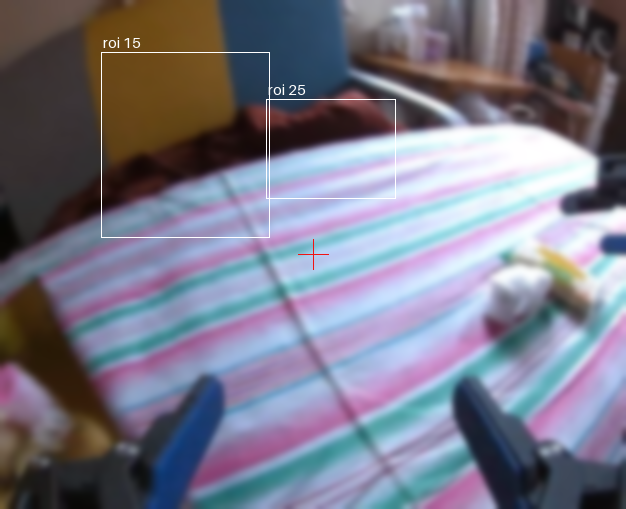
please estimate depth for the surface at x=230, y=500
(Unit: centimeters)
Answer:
Approx. 15.3 centimeters.
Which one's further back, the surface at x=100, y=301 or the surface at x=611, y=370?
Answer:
The surface at x=100, y=301.
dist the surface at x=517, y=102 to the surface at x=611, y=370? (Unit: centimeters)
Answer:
Approx. 126.6 centimeters.
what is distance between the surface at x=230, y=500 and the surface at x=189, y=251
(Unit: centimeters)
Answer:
Approx. 23.9 centimeters.
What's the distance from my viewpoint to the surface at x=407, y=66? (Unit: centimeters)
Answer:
Approx. 100.5 centimeters.
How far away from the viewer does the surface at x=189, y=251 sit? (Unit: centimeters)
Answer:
Approx. 32.8 centimeters.
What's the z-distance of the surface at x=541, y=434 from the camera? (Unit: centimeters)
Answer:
Approx. 16.4 centimeters.
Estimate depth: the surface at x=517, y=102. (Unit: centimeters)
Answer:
Approx. 107.3 centimeters.
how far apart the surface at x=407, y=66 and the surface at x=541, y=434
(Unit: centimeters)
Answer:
Approx. 115.6 centimeters.
